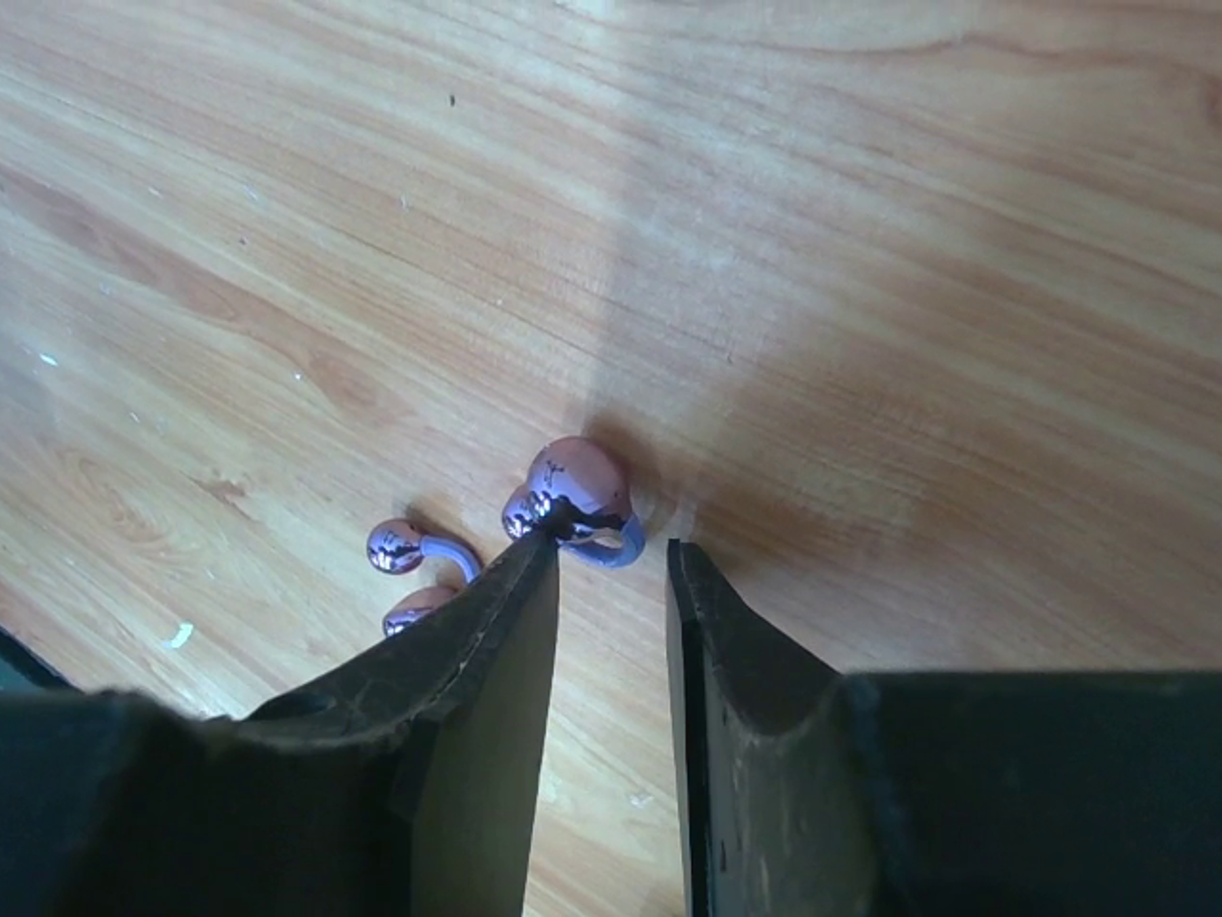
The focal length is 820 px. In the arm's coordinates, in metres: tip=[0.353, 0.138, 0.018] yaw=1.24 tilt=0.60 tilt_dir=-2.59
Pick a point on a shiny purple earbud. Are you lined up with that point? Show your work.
Shiny purple earbud: pixel (569, 501)
Going straight down, the gripper lands at: (610, 552)
Gap right in the picture ≈ -0.005 m
Gap up in the picture ≈ 0.012 m
Picture right, in the arm's axes = (cos(yaw), sin(yaw)) = (cos(1.24), sin(1.24)) = (0.325, 0.946)
Picture up, in the arm's axes = (-sin(yaw), cos(yaw)) = (-0.946, 0.325)
Move = gap right · picture right + gap up · picture up = -0.005 · (0.325, 0.946) + 0.012 · (-0.946, 0.325) = (-0.013, -0.001) m
Goal = tip + move = (0.353, 0.138) + (-0.013, -0.001) = (0.340, 0.137) m
Length of the move = √((-0.013)² + (-0.001)²) = 0.013 m
Lined up (within 0.02 m)? 0.013 < 0.02, so yes
